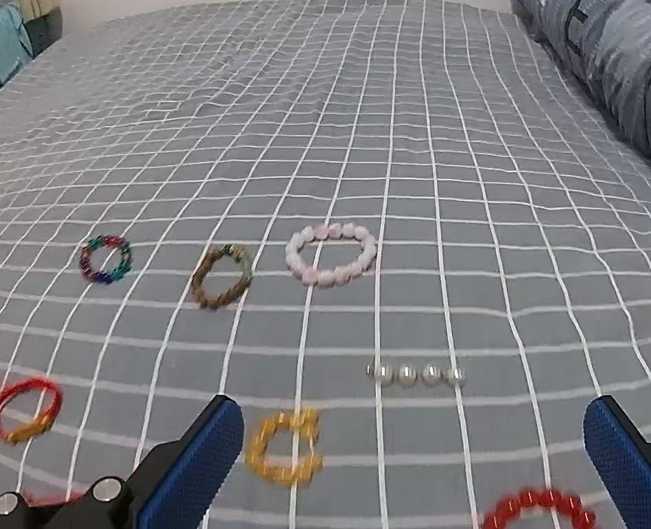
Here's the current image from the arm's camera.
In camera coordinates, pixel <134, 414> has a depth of 0.243 meters.
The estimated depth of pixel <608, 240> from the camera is 0.335 meters.
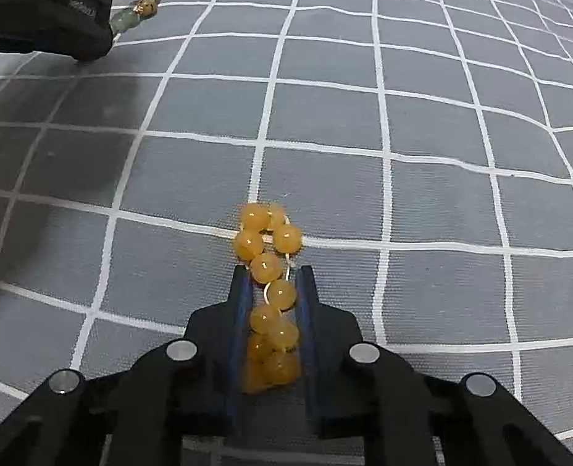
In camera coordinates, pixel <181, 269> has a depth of 0.121 meters.
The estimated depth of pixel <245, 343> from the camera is 0.092 meters.
